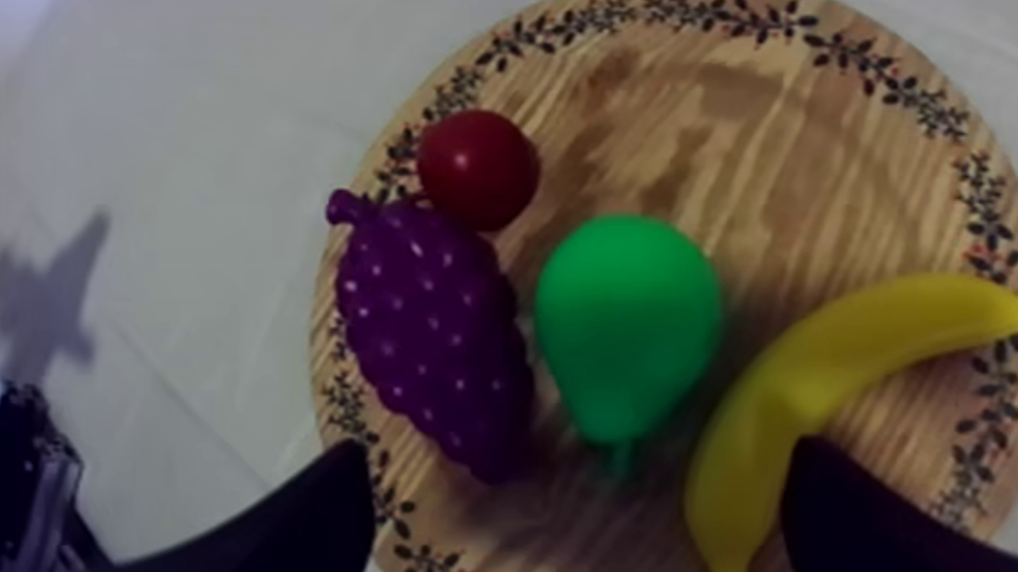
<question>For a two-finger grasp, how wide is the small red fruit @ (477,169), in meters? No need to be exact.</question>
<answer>approximately 0.05 meters</answer>
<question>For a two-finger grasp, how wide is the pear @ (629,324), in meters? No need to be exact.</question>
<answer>approximately 0.07 meters</answer>
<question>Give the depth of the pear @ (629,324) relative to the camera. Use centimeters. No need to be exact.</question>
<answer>approximately 23 centimeters</answer>
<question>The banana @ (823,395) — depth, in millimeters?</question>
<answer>approximately 233 millimeters</answer>
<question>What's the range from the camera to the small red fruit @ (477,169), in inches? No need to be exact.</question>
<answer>approximately 11 inches</answer>
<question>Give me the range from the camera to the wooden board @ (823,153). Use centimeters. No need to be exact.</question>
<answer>approximately 27 centimeters</answer>
